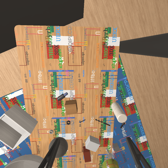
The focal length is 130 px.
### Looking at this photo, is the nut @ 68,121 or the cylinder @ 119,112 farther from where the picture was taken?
The nut

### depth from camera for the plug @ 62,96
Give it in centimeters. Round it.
42 centimeters

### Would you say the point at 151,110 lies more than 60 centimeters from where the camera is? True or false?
True

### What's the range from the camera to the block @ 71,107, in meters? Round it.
0.41 meters

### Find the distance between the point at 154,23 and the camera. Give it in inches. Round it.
45 inches

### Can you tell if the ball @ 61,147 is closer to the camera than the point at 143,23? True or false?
True

